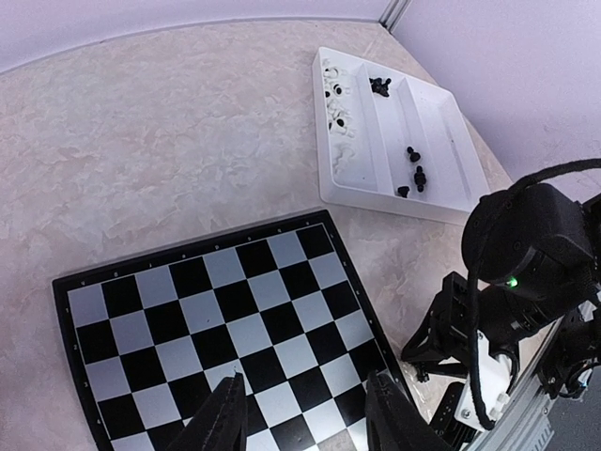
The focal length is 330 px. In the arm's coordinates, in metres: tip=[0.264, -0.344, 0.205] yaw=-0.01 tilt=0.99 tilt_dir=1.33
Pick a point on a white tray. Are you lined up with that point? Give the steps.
White tray: at (363, 166)
Where the gripper would land if it went straight down: (229, 390)
Error right in the image ~ 0.149 m
Error up in the image ~ 0.267 m
Image right, in the arm's axes = (cos(yaw), sin(yaw)) = (cos(-0.01), sin(-0.01)) = (1.000, -0.010)
Image up, in the arm's axes = (-sin(yaw), cos(yaw)) = (0.010, 1.000)
Move = error right * image right + error up * image up = 0.149 * (1.000, -0.010) + 0.267 * (0.010, 1.000) = (0.152, 0.266) m
Goal = tip + move = (0.264, -0.344) + (0.152, 0.266) = (0.416, -0.078) m
Distance to move = sqrt(0.152**2 + 0.266**2) = 0.306 m
Lined up (within 0.02 m)? 0.306 >= 0.02, so no
